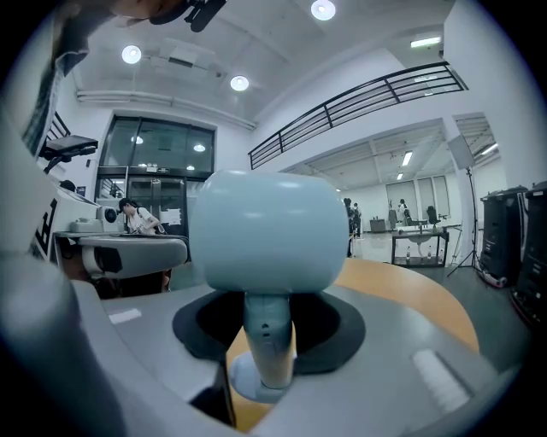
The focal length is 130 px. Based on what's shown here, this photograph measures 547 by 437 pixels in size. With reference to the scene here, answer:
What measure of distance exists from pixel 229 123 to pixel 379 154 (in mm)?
4324

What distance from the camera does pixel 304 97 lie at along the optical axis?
2.439m

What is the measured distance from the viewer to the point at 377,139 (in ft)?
5.559

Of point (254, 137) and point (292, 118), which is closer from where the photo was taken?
point (292, 118)

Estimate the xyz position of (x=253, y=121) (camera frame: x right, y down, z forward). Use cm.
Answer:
(-70.3, -317.2, 375.4)

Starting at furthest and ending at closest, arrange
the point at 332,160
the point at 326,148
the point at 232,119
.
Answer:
the point at 232,119 → the point at 332,160 → the point at 326,148

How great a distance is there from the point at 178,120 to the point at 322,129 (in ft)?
12.775

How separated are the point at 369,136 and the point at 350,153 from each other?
754 mm

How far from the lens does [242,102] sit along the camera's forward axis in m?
2.935

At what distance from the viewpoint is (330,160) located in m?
2.737

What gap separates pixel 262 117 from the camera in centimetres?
358.0

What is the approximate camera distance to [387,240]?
310.6cm

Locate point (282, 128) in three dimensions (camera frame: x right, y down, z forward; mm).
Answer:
(209, -2225, 2917)

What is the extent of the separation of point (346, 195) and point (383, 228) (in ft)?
6.387

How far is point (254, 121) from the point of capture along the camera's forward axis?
3.755 metres

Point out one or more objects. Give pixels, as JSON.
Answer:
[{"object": "white fan", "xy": [264, 230]}]

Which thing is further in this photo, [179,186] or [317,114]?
[179,186]

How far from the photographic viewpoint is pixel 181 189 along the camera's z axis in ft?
9.587
